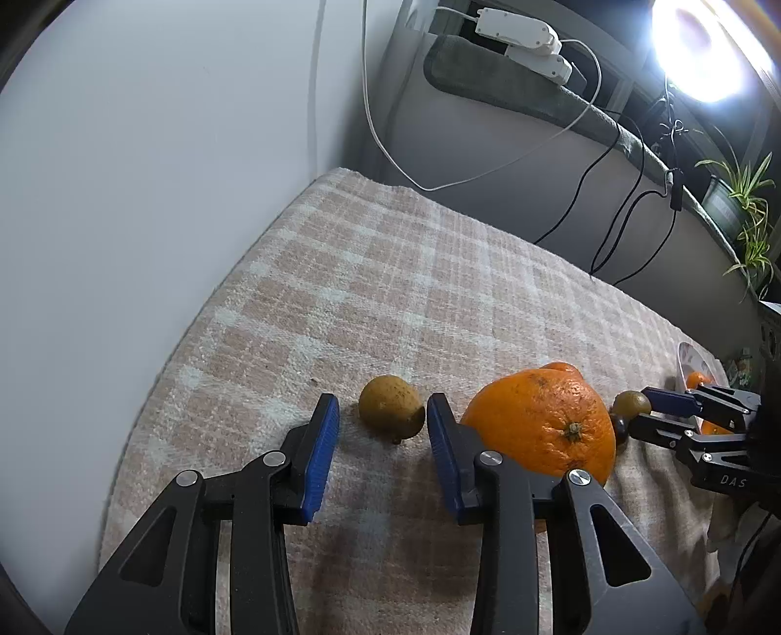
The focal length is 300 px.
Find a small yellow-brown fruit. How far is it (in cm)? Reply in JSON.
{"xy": [390, 408], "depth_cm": 11.7}
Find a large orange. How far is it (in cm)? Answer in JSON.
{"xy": [541, 425], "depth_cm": 9.3}
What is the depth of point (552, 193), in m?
0.373
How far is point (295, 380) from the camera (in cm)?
13.7
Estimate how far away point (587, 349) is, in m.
0.212
